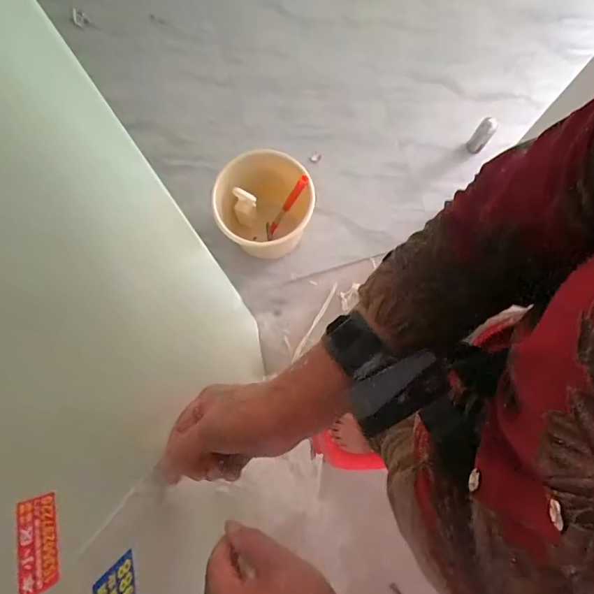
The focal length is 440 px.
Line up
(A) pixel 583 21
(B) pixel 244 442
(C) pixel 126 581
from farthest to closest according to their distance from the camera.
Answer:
1. (A) pixel 583 21
2. (B) pixel 244 442
3. (C) pixel 126 581

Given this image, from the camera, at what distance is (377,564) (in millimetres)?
1621

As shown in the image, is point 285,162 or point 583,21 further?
point 583,21

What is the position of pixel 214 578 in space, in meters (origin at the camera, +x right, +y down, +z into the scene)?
(-0.056, 0.192, 0.300)

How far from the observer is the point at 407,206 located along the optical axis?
1755mm

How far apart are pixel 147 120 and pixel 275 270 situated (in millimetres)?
811

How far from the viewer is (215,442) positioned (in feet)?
1.096

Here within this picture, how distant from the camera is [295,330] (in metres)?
1.765

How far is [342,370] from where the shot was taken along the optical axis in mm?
320

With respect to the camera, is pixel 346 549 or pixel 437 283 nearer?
pixel 437 283

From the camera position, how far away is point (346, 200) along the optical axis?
1.824 metres

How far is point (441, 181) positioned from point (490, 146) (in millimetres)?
252

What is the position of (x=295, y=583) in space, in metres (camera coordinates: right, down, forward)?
(-0.001, 0.186, 0.287)

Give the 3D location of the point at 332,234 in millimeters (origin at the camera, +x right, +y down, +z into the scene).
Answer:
(147, -255, 1797)

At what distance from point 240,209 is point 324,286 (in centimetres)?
44.7

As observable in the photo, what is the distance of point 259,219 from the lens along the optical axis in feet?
5.732

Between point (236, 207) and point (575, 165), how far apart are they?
151.6 cm

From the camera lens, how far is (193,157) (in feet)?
6.226

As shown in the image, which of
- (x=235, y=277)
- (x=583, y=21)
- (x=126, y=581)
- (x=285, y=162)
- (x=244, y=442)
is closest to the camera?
(x=126, y=581)

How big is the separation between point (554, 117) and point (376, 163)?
74.9cm

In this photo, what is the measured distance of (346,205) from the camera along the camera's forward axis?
5.948 feet

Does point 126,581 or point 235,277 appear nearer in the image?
point 126,581

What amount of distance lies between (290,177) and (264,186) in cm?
10.1
